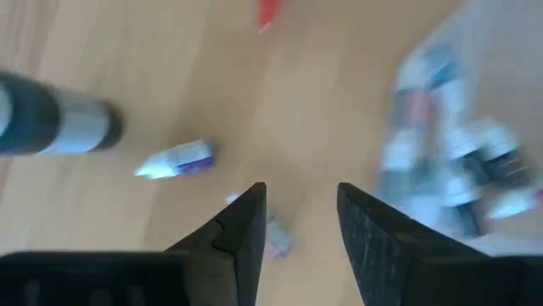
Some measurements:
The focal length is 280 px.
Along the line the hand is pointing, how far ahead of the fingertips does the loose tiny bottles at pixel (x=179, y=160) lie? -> 5.4cm.
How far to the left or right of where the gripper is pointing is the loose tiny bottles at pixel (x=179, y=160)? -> Left: 6.4cm.
